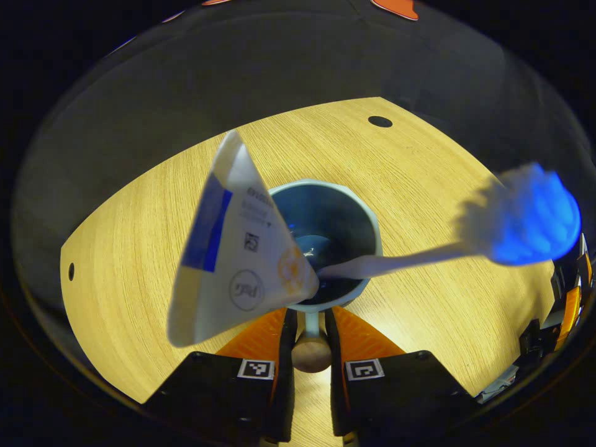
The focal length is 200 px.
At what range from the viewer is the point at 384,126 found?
14.95 inches

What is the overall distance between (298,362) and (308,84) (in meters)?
0.51

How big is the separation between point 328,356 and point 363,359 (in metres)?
0.02

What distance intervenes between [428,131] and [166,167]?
2.072ft

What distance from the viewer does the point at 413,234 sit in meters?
0.25

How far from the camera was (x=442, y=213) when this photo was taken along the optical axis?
10.92 inches

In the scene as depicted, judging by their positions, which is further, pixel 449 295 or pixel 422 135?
pixel 422 135

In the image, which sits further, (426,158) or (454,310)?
(426,158)

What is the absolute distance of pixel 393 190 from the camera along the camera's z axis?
295 millimetres

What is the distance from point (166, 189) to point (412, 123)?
1.976 ft

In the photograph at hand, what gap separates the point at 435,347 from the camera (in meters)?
0.17

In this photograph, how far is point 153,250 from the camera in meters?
0.27

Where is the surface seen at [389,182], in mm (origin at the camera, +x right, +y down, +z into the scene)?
(153, -79, 302)

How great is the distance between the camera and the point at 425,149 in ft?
1.13

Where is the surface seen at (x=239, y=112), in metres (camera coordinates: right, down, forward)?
(-0.129, -0.270, 0.354)

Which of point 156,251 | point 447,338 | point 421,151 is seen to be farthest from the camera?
point 421,151

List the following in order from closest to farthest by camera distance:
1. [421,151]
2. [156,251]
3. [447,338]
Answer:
[447,338]
[156,251]
[421,151]

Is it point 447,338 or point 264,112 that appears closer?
point 447,338

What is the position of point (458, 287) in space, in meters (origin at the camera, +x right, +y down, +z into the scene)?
(0.235, 0.107, 0.207)

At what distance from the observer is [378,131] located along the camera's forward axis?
371 millimetres

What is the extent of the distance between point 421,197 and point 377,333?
0.955ft

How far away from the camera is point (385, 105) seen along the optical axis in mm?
428

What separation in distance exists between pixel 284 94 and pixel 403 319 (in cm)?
50.9
